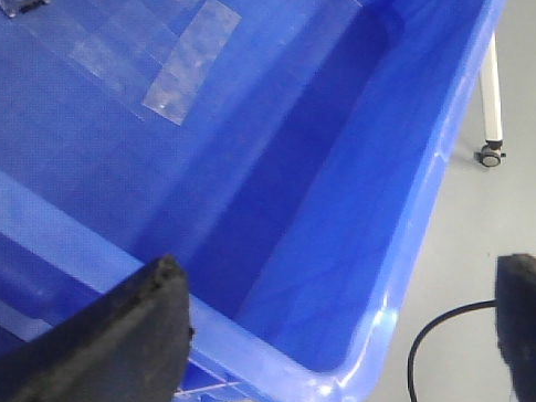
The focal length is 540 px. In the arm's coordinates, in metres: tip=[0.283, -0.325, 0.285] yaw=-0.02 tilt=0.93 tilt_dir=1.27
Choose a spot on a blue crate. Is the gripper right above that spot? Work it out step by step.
Blue crate: at (234, 101)
Going straight down, the gripper lands at: (247, 377)
Offset right in the image ~ 0.011 m, ignoring height (the point only appears left of the landing spot because of the viewpoint)
Offset up in the image ~ 0.234 m
Image right, in the arm's axes = (cos(yaw), sin(yaw)) = (cos(-0.02), sin(-0.02)) = (1.000, -0.020)
Image up, in the arm's axes = (-sin(yaw), cos(yaw)) = (0.020, 1.000)
Move = offset right * image right + offset up * image up = 0.011 * (1.000, -0.020) + 0.234 * (0.020, 1.000) = (0.016, 0.234) m
New position = tip + move = (0.283, -0.325) + (0.016, 0.234) = (0.299, -0.091) m
Length of the move = sqrt(0.016**2 + 0.234**2) = 0.235 m
Lined up (within 0.02 m)? 0.235 >= 0.02, so no
